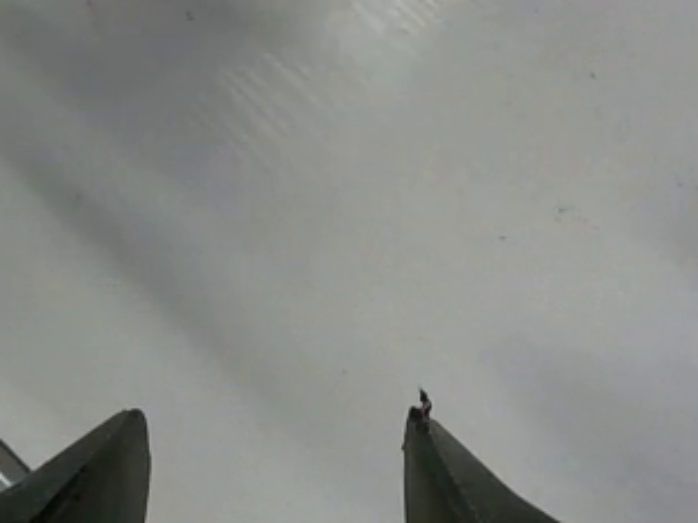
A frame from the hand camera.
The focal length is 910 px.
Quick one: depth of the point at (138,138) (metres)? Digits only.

0.281

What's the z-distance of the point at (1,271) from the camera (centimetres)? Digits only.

33.6

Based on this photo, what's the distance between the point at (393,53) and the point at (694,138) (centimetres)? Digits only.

7.5

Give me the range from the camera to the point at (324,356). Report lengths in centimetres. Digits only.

28.0

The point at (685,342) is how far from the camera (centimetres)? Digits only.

22.5

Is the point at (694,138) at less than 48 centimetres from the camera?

yes

